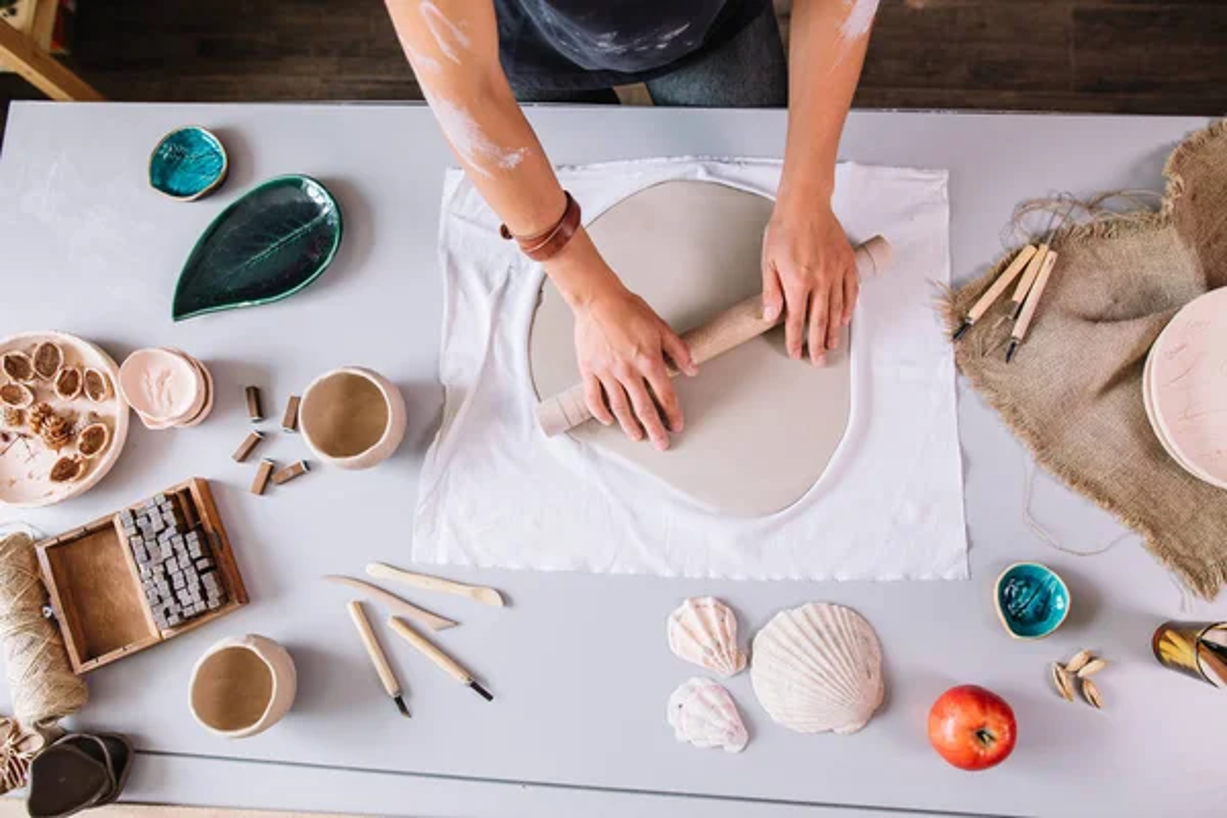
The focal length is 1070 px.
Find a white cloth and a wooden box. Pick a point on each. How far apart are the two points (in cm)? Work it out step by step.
White cloth: at (643, 514), depth ≈ 96.2 cm
Wooden box: at (117, 585), depth ≈ 97.3 cm
Difference across the image ≈ 48.0 cm
Depth difference = 97.3 − 96.2 = 1.1 cm
Straight-line distance = √(difference across the image² + depth difference²) = √(48.0² + 1.1²) = 48.0 cm
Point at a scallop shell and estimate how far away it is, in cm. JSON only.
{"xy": [819, 669], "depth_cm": 89.7}
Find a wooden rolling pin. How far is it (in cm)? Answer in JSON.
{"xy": [704, 342], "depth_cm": 94.2}
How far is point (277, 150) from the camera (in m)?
1.053
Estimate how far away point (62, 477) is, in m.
0.990
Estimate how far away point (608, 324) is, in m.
0.924
